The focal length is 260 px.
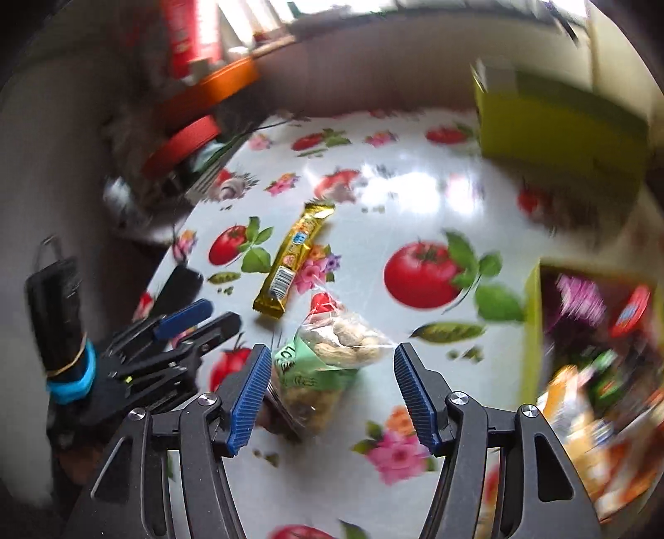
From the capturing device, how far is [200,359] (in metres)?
0.147

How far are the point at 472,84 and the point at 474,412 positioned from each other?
1.897 ft

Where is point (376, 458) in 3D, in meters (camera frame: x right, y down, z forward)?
(0.030, 0.117, 0.138)

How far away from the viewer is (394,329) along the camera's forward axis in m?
0.185

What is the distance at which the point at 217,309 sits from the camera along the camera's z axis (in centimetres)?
25.8

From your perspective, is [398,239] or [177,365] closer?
[177,365]

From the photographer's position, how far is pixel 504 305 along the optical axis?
0.162 meters

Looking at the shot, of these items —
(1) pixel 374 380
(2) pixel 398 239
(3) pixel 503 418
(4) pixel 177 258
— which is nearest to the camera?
(3) pixel 503 418

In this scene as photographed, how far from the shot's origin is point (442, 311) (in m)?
0.179

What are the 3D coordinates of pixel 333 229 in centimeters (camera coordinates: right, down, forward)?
(0.2, -5.4, 26.3)

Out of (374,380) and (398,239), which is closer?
(374,380)

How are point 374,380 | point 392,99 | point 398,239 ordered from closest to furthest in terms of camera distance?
point 374,380 → point 398,239 → point 392,99

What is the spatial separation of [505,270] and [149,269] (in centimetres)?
125.9

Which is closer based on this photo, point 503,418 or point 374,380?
point 503,418

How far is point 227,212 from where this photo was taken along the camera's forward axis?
0.364 meters

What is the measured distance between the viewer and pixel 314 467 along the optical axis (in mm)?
146

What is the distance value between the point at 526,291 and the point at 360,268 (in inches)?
5.74

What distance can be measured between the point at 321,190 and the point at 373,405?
0.840ft

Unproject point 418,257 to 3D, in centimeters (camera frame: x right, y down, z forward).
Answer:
(7.5, -2.1, 21.1)

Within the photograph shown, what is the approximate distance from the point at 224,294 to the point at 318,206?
14.6 centimetres

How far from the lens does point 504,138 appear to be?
8.64 inches

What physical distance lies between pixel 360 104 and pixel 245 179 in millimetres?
346

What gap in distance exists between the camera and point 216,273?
0.958 ft
